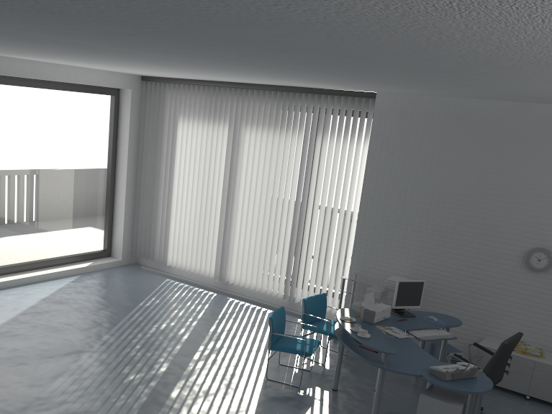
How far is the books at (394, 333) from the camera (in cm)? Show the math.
Opposite edges: (376, 327), (411, 337)
True size: about 37.4 cm
Size in pixels = sqrt((411 - 376)^2 + (337 - 327)^2) = 36 px
Focal length: about 640 px
Depth = focal length * true size / size in pixels = 640 * 37.4 / 36 = 664.9 cm
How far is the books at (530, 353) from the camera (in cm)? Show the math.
Opposite edges: (515, 350), (544, 355)
True size: about 33.2 cm
Size in pixels = sqrt((544 - 515)^2 + (355 - 350)^2) = 29 px
Depth = focal length * true size / size in pixels = 640 * 33.2 / 29 = 732.7 cm
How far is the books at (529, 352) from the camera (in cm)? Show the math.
Opposite edges: (515, 348), (544, 354)
True size: about 33.2 cm
Size in pixels = sqrt((544 - 515)^2 + (354 - 348)^2) = 30 px
Depth = focal length * true size / size in pixels = 640 * 33.2 / 30 = 708.3 cm
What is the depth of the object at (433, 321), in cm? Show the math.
Opposite edges: (422, 317), (445, 324)
True size: about 27.1 cm
Size in pixels = sqrt((445 - 422)^2 + (324 - 317)^2) = 24 px
Depth = focal length * true size / size in pixels = 640 * 27.1 / 24 = 722.7 cm
